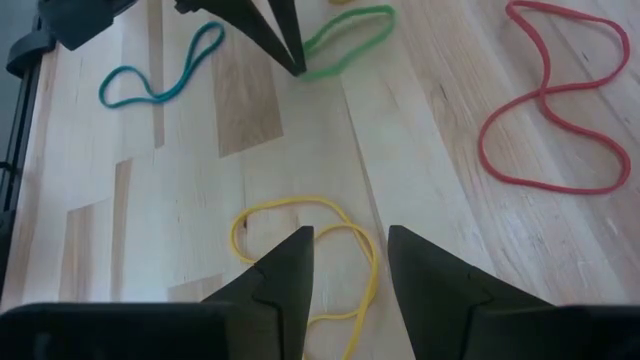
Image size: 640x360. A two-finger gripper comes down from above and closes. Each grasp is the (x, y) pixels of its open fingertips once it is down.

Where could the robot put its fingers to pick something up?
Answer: [[506, 68], [562, 48]]

